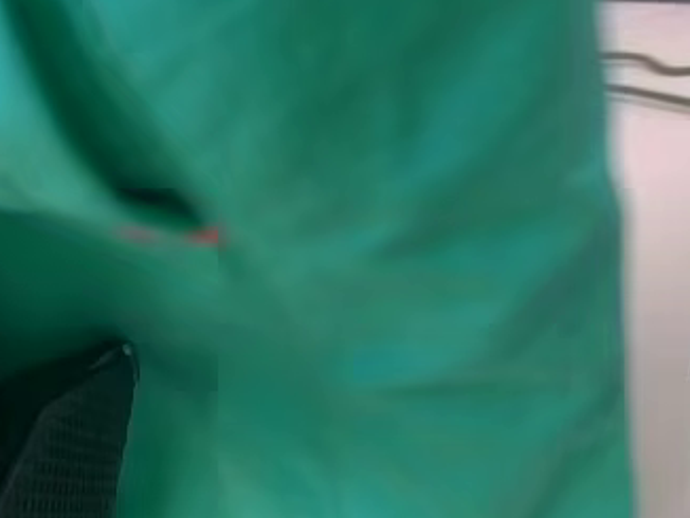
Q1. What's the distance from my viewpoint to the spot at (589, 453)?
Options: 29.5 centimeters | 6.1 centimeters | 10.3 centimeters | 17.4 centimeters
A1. 10.3 centimeters

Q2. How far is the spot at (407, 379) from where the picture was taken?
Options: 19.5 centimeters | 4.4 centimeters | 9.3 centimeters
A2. 9.3 centimeters

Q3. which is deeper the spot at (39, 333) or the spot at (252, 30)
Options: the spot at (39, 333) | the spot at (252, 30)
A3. the spot at (39, 333)

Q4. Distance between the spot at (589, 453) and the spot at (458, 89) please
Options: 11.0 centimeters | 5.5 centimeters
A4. 5.5 centimeters

